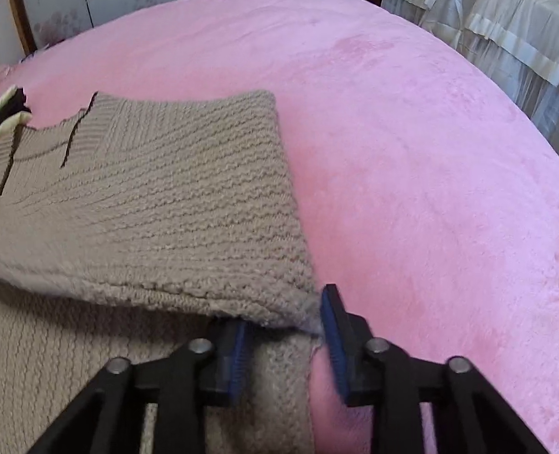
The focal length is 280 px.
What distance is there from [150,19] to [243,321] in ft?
3.257

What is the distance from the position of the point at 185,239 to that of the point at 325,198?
3.36 inches

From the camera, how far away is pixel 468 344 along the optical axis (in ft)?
0.365

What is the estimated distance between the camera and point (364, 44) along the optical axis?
0.335 meters

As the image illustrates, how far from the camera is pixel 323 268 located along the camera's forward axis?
0.142 m

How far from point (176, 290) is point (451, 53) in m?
0.501

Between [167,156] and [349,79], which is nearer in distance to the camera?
[167,156]

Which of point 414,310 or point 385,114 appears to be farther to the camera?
point 385,114

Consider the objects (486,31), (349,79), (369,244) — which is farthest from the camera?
(486,31)

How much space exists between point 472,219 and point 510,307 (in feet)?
0.213

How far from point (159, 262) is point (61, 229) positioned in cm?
10.9

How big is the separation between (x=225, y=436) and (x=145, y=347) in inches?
2.22

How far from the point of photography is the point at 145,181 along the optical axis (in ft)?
0.588

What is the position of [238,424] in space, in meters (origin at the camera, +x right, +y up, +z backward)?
(-0.018, -0.084, -0.096)

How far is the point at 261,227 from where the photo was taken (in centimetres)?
13.8

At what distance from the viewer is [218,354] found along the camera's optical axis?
0.258ft

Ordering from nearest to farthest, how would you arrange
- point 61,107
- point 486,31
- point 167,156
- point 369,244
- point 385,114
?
point 369,244 < point 167,156 < point 385,114 < point 61,107 < point 486,31

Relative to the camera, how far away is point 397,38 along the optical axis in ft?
1.161

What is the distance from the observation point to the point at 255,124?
0.187 m

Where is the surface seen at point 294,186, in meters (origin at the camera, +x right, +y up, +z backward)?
(0.010, 0.026, -0.174)

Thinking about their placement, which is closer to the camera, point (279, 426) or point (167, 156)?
point (279, 426)

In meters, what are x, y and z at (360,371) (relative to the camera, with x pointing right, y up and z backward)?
(0.023, -0.043, -0.071)

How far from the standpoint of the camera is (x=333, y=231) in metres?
0.154
